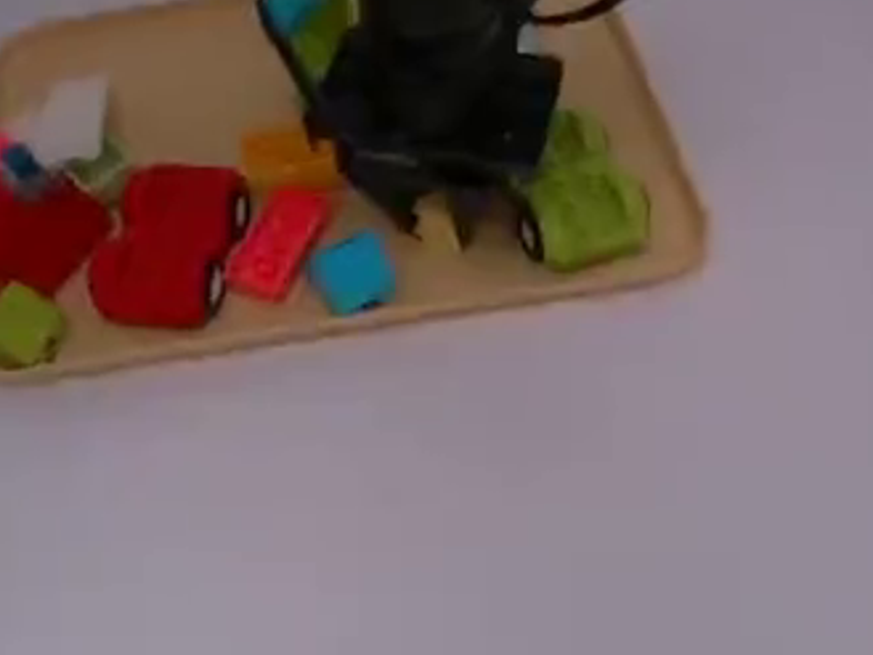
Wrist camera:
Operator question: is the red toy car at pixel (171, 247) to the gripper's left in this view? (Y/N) Y
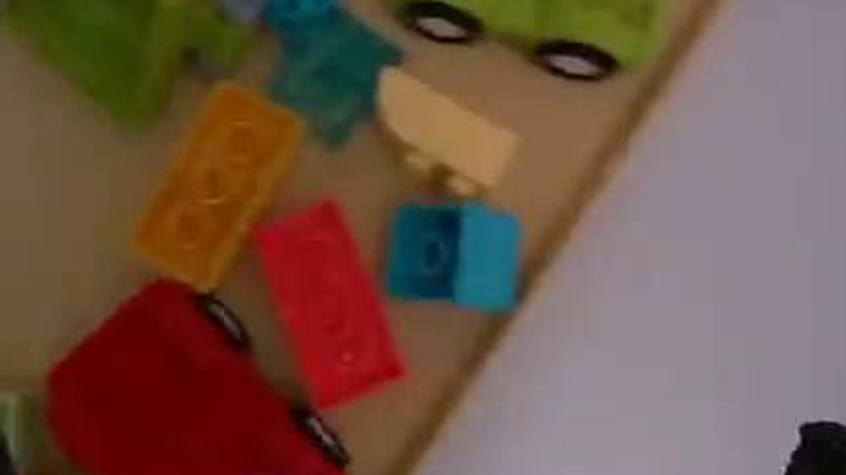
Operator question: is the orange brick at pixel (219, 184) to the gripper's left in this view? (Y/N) Y
